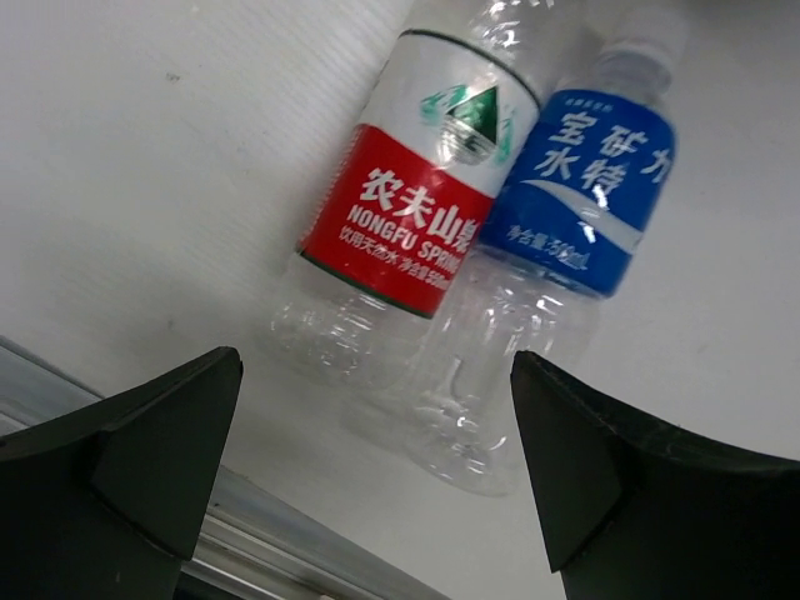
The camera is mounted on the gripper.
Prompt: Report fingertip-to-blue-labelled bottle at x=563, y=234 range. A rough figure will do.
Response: I estimate 89 mm.

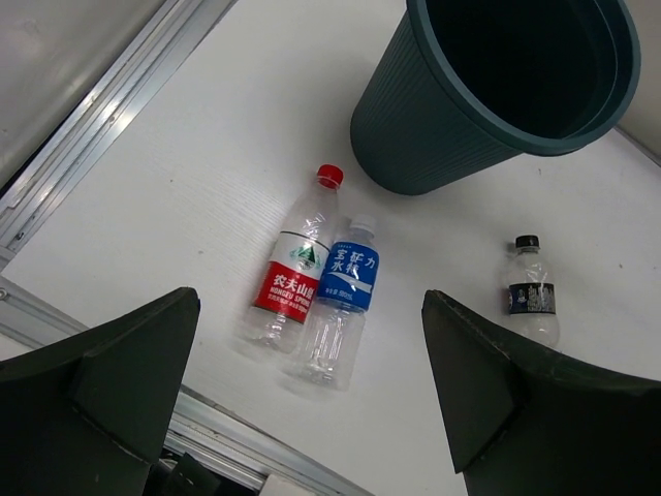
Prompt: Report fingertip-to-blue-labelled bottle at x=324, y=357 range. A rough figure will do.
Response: I estimate 363 mm.

